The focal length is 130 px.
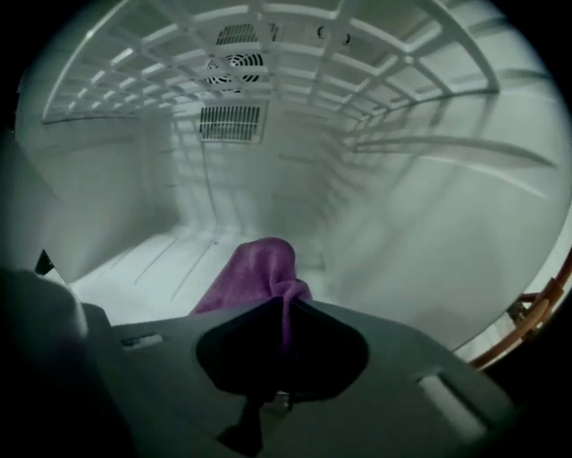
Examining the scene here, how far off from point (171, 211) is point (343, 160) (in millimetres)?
314

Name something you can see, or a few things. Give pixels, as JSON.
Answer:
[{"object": "purple cloth", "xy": [257, 266]}]

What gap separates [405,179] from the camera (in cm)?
7.7

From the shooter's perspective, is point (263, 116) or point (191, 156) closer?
point (263, 116)

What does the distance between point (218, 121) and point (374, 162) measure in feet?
0.678

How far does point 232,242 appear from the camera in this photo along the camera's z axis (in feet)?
0.751

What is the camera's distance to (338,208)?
178 millimetres

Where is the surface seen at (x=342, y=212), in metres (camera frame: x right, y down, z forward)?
(0.071, -0.022, 0.168)

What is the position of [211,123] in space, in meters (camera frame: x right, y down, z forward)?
(-0.110, -0.153, 0.151)

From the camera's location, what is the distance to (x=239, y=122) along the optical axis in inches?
6.01

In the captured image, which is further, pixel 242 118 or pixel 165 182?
pixel 165 182

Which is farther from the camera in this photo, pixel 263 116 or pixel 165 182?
pixel 165 182

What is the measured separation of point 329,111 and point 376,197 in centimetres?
12.9

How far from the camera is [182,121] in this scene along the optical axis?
14.4 centimetres

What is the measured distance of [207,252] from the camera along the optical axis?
208 millimetres

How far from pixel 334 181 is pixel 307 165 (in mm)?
44

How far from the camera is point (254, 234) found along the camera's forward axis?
0.237m

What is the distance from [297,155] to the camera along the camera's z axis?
174mm
